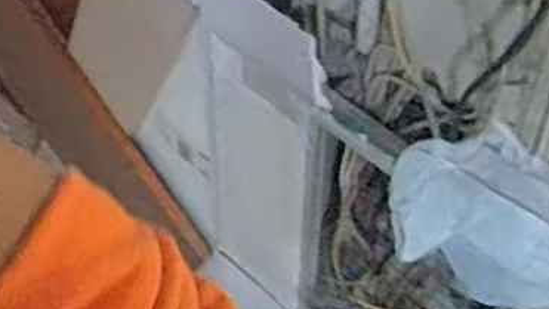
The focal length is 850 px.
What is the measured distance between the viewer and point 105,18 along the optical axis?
7.498 ft

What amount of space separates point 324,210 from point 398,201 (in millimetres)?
336

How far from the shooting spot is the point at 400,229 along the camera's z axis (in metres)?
1.651

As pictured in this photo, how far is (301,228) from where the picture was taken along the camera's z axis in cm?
208.0

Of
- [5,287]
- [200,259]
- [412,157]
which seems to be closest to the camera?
[5,287]

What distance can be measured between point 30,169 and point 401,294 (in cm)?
174.8

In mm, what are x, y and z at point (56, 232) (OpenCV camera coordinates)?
(-62, 22, 241)

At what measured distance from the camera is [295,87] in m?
1.782

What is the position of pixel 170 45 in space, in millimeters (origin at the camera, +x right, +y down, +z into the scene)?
(-261, -276, 2149)

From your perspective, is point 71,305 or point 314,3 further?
point 314,3

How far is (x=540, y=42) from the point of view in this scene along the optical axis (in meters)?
1.414

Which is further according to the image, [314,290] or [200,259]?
[200,259]

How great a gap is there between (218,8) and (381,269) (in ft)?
2.266

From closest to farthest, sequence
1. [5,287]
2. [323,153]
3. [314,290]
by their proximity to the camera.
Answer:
[5,287], [323,153], [314,290]

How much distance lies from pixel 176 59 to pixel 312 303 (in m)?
0.717

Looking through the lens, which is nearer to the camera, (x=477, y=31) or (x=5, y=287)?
(x=5, y=287)

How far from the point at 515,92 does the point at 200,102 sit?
913 mm

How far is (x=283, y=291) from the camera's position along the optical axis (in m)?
2.286

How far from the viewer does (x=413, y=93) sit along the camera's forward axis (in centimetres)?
167.6

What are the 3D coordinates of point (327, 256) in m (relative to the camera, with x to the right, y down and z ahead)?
(0.131, 0.251, 2.094)

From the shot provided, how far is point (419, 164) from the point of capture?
162.5cm

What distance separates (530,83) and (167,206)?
1.274 meters

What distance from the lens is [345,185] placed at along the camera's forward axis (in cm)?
183.8
